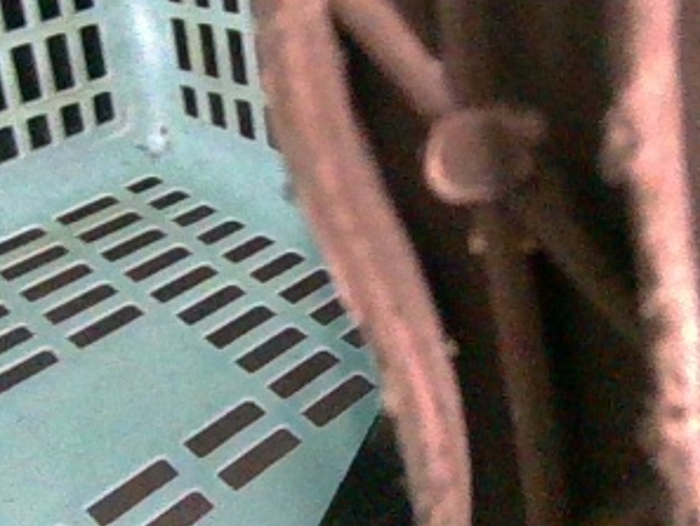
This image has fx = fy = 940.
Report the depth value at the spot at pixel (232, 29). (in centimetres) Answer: Its depth is about 32.2 cm.
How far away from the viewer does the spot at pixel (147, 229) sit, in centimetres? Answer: Somewhere near 34.0 cm.
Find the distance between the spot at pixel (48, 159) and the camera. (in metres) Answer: I'd say 0.339 m.
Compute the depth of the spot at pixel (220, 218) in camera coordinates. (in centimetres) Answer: Looks like 34.2 cm.
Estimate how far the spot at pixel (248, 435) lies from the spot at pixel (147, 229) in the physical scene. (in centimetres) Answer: I'd say 10.1 cm.
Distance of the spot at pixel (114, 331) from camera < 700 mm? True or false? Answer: true
